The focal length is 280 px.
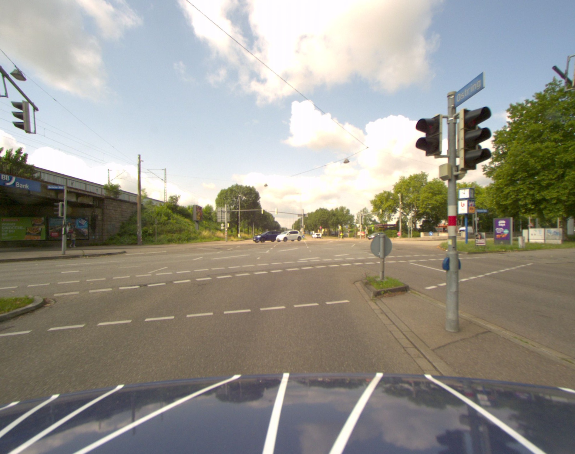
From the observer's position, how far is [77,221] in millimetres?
32596

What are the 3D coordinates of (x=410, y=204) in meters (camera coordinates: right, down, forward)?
(31.85, -5.65, 71.77)

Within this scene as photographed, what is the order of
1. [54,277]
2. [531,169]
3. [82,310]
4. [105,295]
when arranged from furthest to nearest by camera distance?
1. [531,169]
2. [54,277]
3. [105,295]
4. [82,310]

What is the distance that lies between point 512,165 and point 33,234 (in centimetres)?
5487

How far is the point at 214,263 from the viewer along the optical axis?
1431 cm

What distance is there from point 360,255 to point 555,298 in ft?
39.5

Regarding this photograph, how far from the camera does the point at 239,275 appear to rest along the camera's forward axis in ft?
33.9

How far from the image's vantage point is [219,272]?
11.1 m

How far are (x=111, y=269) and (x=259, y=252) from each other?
33.3ft

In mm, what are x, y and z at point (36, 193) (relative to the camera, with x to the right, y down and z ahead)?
(-24025, -3198, 26435)

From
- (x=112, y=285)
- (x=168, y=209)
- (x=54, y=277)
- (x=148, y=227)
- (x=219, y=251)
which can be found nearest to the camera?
(x=112, y=285)

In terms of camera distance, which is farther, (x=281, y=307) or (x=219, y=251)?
(x=219, y=251)

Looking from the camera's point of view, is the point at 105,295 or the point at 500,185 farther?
the point at 500,185

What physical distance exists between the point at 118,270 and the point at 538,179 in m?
36.6

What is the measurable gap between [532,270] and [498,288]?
6.01 meters

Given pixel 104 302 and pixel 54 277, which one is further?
pixel 54 277

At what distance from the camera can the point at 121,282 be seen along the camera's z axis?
9212 millimetres

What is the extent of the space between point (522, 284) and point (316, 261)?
9.01 metres

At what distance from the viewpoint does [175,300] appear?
680 centimetres

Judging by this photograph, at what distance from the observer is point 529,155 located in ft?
90.5

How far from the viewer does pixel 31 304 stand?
6478 millimetres

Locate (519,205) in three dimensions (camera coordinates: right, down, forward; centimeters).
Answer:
(2560, -231, 3069)

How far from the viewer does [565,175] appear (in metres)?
26.2
